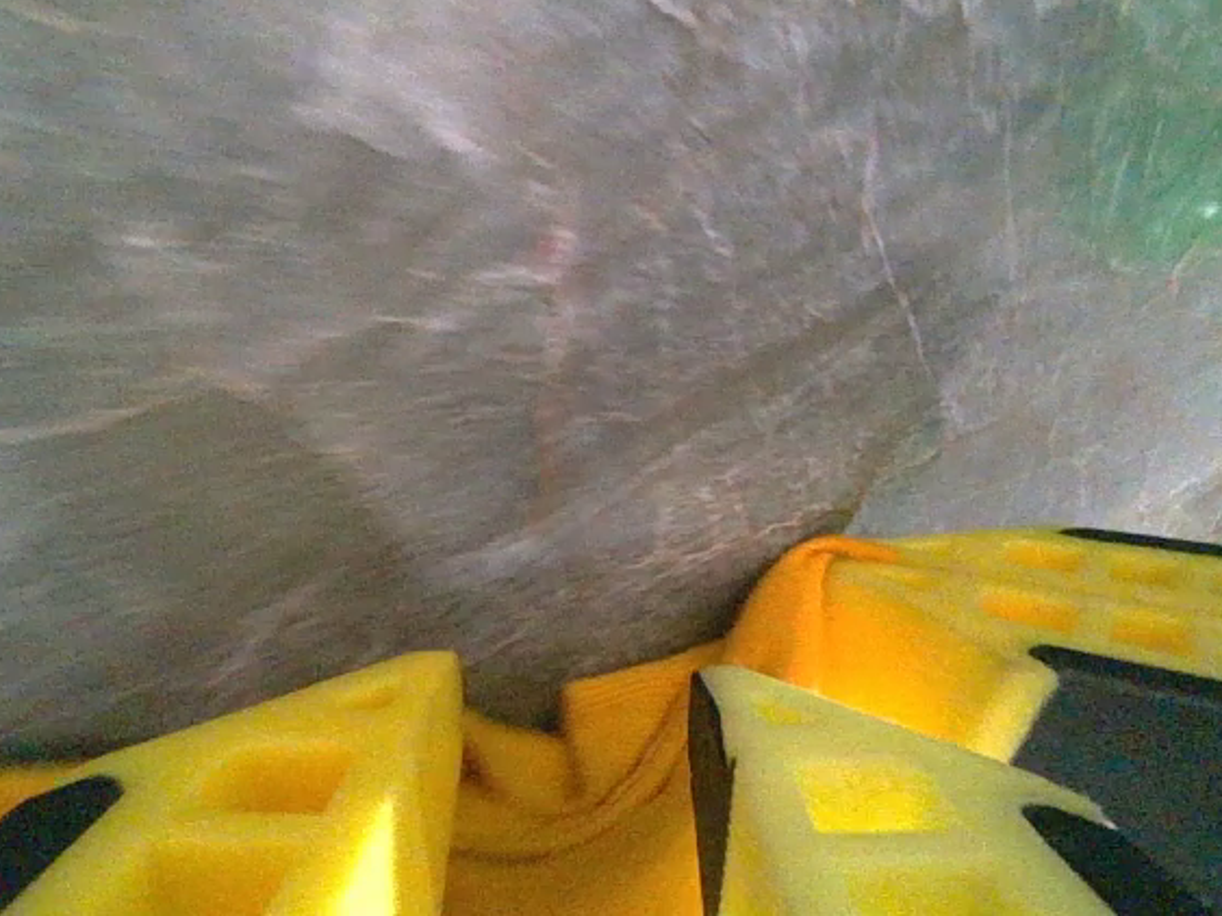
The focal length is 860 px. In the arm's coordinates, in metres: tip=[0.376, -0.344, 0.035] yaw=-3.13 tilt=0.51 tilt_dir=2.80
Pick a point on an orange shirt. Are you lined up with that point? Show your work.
Orange shirt: at (597, 745)
Spot straight below the gripper: (513, 610)
Error right in the image ≈ 0.008 m
Error up in the image ≈ -0.025 m
Image right, in the arm's axes = (cos(yaw), sin(yaw)) = (cos(-3.13), sin(-3.13)) = (-1.000, -0.012)
Image up, in the arm's axes = (-sin(yaw), cos(yaw)) = (0.012, -1.000)
Move = error right * image right + error up * image up = 0.008 * (-1.000, -0.012) + (-0.025) * (0.012, -1.000) = (-0.008, 0.025) m
New position = tip + move = (0.376, -0.344) + (-0.008, 0.025) = (0.368, -0.319) m
Distance to move = sqrt((-0.008)^2 + 0.025^2) = 0.026 m
Lined up (within 0.02 m)? 0.026 >= 0.02, so no
